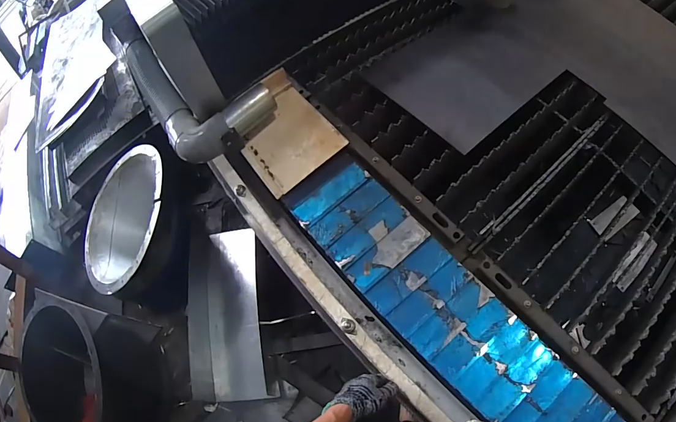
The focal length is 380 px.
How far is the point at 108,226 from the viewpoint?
1558mm

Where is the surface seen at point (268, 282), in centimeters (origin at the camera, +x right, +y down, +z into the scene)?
(-28.4, 28.0, 147.7)

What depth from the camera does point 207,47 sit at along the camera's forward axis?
80.9cm

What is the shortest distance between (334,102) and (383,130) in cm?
18.9

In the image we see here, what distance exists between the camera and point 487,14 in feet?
3.564

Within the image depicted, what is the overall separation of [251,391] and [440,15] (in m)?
1.592

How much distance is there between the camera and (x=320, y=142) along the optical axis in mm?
956

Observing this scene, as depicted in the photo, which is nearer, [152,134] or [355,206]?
[355,206]

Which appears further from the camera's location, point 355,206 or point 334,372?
point 334,372

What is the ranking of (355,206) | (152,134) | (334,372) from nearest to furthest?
(355,206), (334,372), (152,134)

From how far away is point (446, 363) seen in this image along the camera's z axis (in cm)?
70.9

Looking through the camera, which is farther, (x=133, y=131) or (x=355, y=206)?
(x=133, y=131)

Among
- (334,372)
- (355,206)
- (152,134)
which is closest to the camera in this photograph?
(355,206)

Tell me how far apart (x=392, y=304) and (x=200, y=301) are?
1088 mm

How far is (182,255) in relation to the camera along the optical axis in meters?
1.633

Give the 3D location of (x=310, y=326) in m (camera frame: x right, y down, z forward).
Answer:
(-0.139, 0.523, 1.673)

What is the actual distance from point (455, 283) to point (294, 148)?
51.8cm

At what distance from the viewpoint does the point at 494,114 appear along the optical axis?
0.918 metres

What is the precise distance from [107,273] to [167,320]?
16.33 inches

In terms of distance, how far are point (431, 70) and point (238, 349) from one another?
1378 millimetres

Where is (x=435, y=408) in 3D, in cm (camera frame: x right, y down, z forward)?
(18.0, 39.9, 66.6)

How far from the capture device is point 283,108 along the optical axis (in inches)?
40.57

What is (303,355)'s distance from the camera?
4.959 ft
